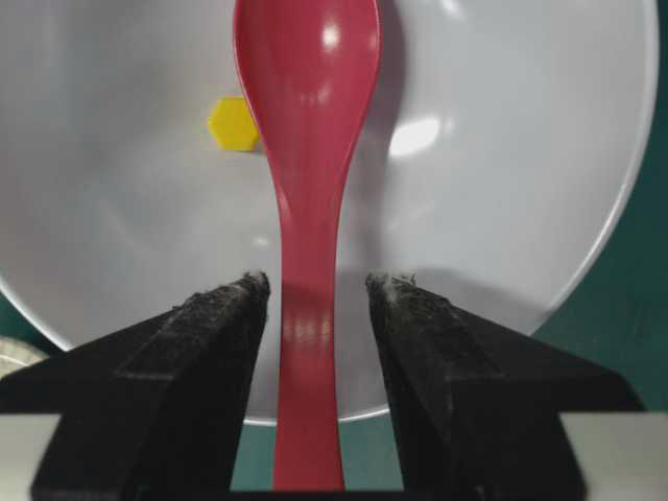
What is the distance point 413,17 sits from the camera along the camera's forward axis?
0.18 meters

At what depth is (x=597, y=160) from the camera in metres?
0.15

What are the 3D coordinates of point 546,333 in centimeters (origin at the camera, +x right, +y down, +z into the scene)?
(7.0, 2.4, 22.0)

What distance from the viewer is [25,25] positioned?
0.15 meters

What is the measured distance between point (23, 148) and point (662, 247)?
184 mm

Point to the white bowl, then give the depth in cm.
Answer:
(501, 157), 17.2 cm

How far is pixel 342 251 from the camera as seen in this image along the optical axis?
0.617ft

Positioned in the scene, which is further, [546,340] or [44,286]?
[546,340]

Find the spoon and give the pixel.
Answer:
(308, 209)

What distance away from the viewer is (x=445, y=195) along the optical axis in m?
0.18

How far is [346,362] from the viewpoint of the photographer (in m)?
0.17

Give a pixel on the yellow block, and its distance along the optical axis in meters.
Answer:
(232,124), 0.179 meters

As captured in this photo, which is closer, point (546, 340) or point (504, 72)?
point (504, 72)

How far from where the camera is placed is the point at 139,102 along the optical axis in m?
0.18

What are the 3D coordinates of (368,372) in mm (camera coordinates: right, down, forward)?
(10, 28, 167)

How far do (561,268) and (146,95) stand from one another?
114 millimetres

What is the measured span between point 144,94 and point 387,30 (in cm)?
6.7

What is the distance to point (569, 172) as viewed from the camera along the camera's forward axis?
155 millimetres

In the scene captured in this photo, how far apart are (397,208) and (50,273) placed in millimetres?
90
